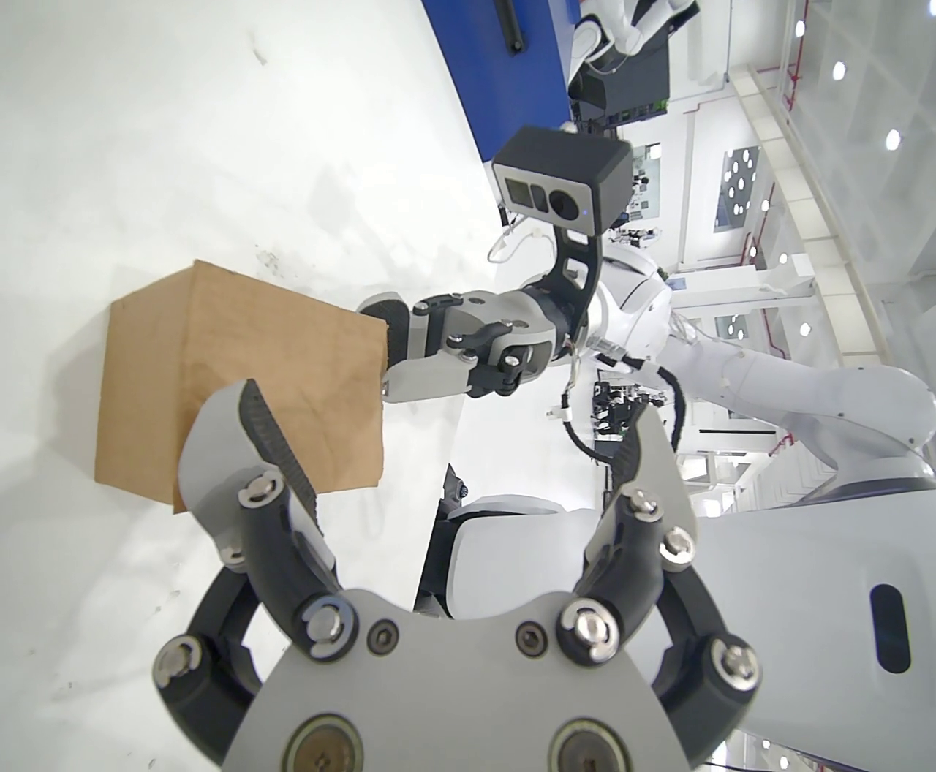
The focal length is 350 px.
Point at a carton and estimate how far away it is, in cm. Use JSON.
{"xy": [240, 358], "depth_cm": 12.0}
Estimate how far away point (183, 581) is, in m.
0.17
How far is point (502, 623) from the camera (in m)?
0.06
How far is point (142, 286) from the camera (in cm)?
15.5
